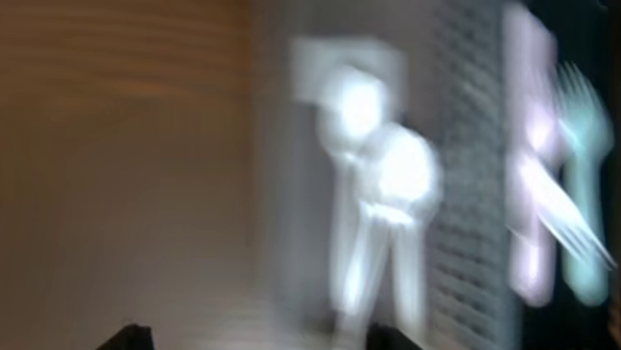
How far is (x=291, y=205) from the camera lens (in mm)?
334

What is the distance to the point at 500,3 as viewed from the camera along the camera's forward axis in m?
0.351

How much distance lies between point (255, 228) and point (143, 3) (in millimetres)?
177

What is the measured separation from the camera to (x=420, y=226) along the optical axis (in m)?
0.343

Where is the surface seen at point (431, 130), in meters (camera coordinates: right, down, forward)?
(0.084, -0.031, 0.345)

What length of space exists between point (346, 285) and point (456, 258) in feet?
0.265

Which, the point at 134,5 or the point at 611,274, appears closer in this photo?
the point at 134,5

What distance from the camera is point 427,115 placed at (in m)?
0.345

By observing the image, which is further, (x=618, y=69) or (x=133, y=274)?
(x=618, y=69)

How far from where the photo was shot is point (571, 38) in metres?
0.354

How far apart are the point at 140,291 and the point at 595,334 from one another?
32.1 centimetres

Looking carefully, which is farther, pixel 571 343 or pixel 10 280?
pixel 571 343

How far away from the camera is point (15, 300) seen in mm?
304

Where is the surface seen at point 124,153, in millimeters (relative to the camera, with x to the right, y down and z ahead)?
(-131, -15, 317)

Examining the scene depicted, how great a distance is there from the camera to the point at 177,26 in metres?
0.323

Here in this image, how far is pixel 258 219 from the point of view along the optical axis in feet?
1.086

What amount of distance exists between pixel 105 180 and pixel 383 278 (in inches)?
8.23

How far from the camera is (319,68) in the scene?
337mm

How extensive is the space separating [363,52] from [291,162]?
0.093 m

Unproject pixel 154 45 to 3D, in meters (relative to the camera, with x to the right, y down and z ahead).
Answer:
(-0.110, -0.091, 0.321)

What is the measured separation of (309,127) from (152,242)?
0.138m
